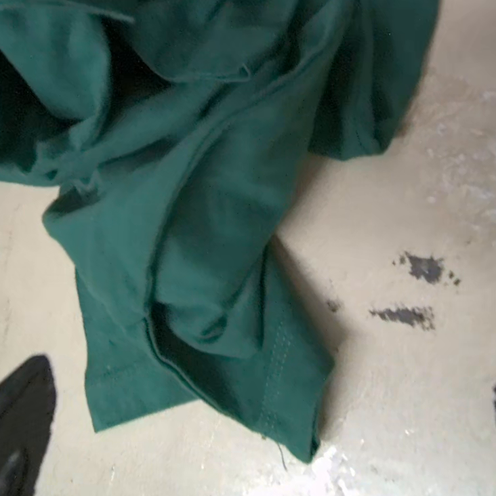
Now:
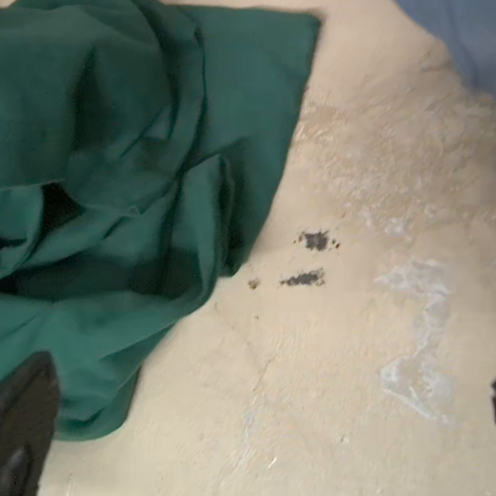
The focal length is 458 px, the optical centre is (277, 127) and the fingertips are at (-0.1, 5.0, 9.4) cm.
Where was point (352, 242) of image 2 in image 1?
[479, 282]
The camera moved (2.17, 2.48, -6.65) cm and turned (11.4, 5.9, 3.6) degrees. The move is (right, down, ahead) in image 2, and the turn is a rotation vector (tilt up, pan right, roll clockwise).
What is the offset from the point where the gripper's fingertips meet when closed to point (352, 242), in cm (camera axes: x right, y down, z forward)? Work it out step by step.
In image 1: (479, 282)
Lens distortion: small
Corrected for the turn = (479, 282) rotated by (-11.4, -5.9, -3.6) degrees = (452, 370)
Disparity in y = 370 − 242 = 128 px
Pixels from centre = 370 − 127 = 243 px
Depth = (focal length × move down − pixels from centre × move ahead) ÷ disparity = (458 × 2.48 − 243 × (-6.65)) ÷ 128 = (1135.84 − (-1615.95)) ÷ 128 = 2751.79 ÷ 128 = 21.5 cm
Right of the camera ≈ 3.5 cm
Down from the camera ≈ 5.1 cm
From the fingertips = (right, down, depth) − fingertips = (3.5, 5.1, 21.5) − (-0.1, 5.0, 9.4) = (3.6, 0.1, 12.1) cm
If I closed now, would that point be between the fingertips? no
